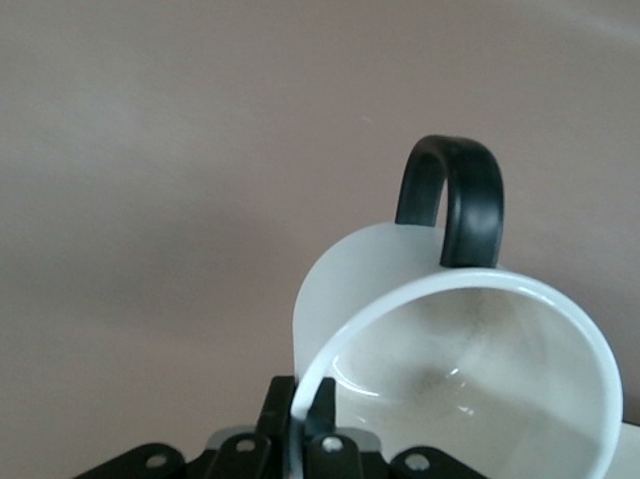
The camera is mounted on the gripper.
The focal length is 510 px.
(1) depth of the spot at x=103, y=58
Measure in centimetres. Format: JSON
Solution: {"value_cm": 42.3}
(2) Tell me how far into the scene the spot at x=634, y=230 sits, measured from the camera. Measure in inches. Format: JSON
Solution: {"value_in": 17.0}
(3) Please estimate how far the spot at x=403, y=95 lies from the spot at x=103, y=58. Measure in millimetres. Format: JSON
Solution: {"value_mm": 251}
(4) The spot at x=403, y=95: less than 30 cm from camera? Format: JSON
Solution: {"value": false}
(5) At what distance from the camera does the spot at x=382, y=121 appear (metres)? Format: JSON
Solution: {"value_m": 0.426}
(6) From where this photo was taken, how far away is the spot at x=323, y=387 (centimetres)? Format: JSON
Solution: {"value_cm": 15.2}
